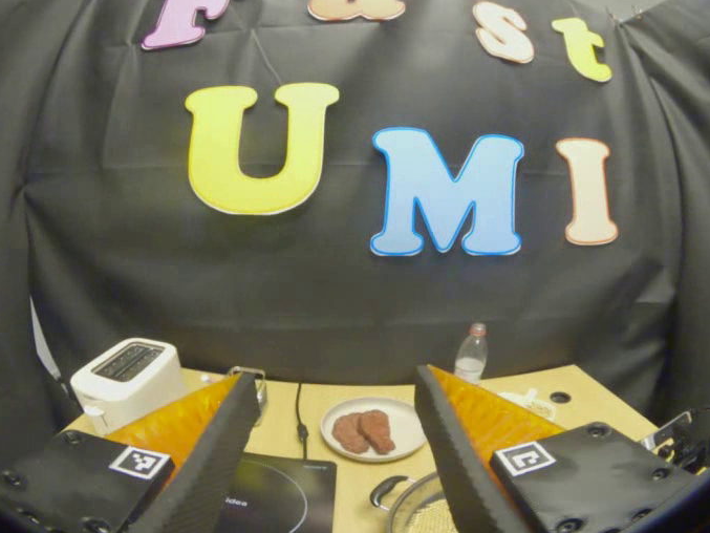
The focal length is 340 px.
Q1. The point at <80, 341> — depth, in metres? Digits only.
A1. 0.655

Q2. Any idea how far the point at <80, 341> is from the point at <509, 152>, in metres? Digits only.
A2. 1.179

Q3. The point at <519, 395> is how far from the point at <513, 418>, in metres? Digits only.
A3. 0.706

